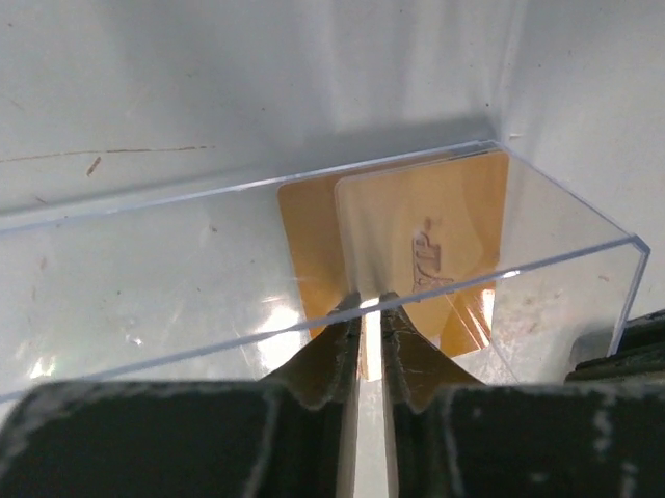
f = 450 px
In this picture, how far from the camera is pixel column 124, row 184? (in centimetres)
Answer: Around 12.5 cm.
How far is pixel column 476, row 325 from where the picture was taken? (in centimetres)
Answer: Around 18.3 cm.
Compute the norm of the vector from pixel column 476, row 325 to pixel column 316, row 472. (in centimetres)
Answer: Around 14.9 cm.
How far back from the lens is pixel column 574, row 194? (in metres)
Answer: Around 0.153 m.
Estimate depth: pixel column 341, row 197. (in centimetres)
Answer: Around 13.7 cm.
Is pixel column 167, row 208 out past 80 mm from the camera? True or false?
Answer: True.
